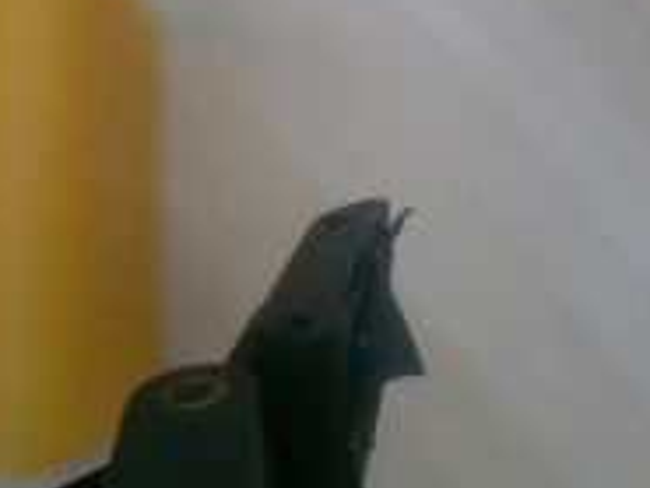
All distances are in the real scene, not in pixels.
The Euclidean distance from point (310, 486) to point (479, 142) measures 166 millimeters.
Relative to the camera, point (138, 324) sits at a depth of 220 millimeters.
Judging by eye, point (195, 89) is 238 millimeters from the camera.
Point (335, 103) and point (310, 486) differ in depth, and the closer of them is point (310, 486).
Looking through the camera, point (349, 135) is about 232 millimeters away.
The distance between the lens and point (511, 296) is 223 millimeters.
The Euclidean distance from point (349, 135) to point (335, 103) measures 11 millimeters.
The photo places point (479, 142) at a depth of 226 millimeters.
